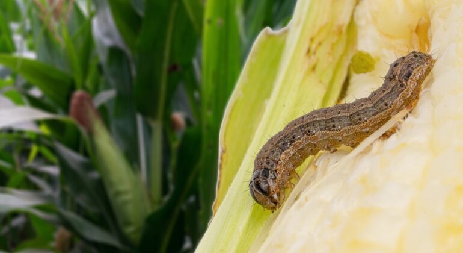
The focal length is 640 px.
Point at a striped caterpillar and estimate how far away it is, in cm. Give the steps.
Pixel: (335, 128)
Opposite edges: (249, 187), (435, 61)
Size in the image = √((435 - 249)² + (187 - 61)²) = 225 px
True size ≈ 3.2 cm
Depth = focal length × true size / size in the image = 640 × 3.2 / 225 = 9.1 cm
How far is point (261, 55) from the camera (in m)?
0.097
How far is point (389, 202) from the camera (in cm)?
6.2
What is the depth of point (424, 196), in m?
0.062
